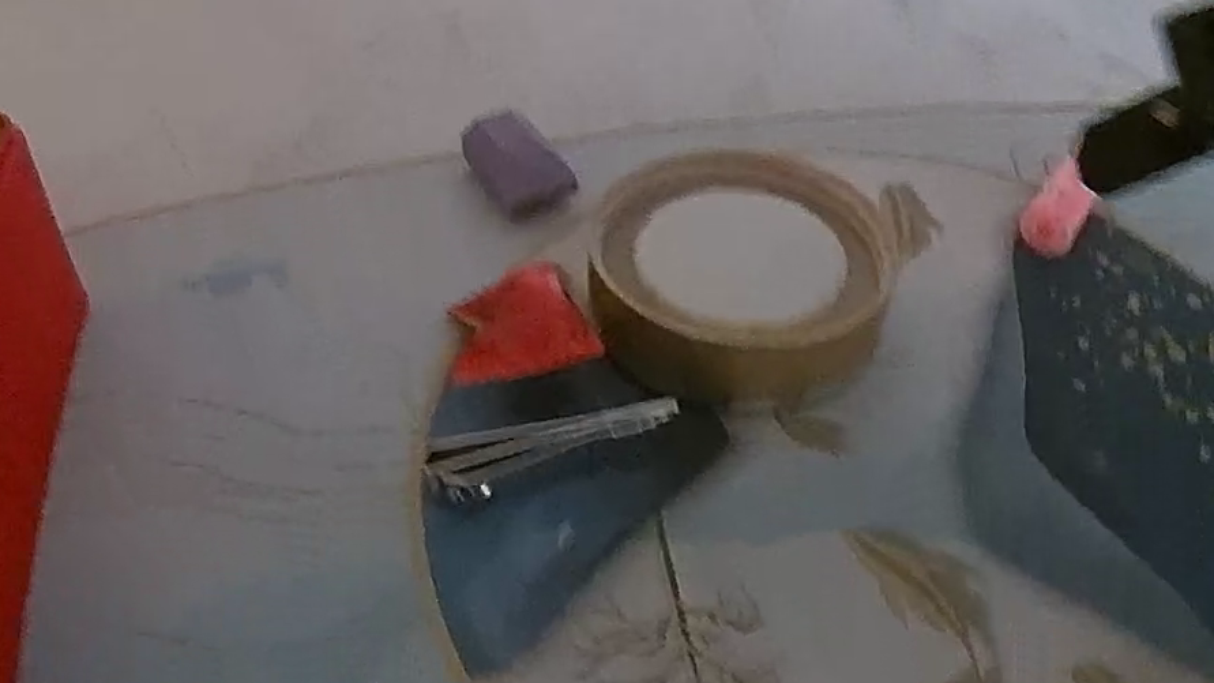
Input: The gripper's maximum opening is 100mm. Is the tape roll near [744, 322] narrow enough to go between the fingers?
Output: yes
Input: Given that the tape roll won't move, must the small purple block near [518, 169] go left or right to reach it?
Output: right
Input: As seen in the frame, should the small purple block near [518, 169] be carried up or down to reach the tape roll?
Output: down
